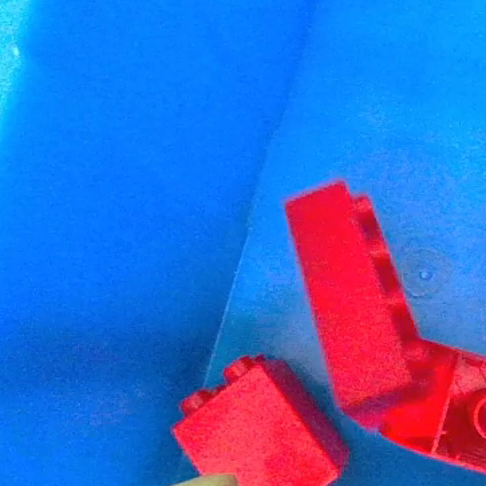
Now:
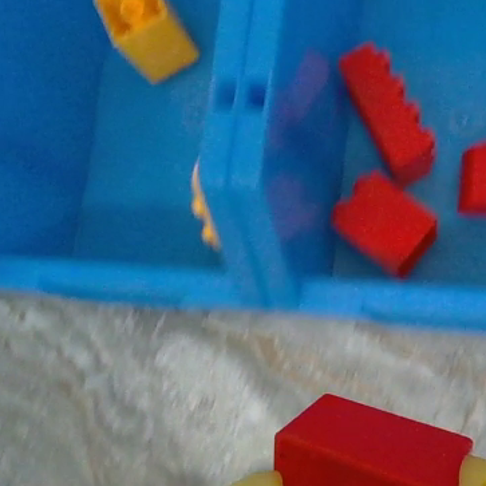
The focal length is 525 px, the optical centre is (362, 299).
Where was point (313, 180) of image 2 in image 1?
[137, 386]
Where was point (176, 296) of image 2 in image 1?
out of view
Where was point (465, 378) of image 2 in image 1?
out of view
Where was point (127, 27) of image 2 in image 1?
out of view
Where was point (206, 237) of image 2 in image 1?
out of view
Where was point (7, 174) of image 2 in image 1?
out of view
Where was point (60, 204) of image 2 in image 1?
out of view
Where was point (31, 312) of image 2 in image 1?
out of view
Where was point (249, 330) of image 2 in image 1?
out of view
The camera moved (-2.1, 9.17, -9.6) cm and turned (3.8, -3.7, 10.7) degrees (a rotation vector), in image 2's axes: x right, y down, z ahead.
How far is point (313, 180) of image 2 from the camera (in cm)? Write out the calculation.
Match in image 1: (137, 386)
Lens distortion: small
Without the rotation = (137, 386) rotated by (-3.8, 3.7, -10.7) degrees = (196, 457)
Parallax in y = 457 − 180 = 277 px
Pixels from centre = 457 − 299 = 158 px
Depth = (focal length × move down − pixels from centre × move ahead) / parallax = (525 × 9.17 − 158 × (-9.6)) / 277 = (4814.25 − (-1516.8)) / 277 = 6331.05 / 277 = 22.9 cm
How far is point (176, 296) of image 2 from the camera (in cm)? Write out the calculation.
Match in image 1: out of view, so can't triangulate
Estimated depth ≈ 23.2 cm
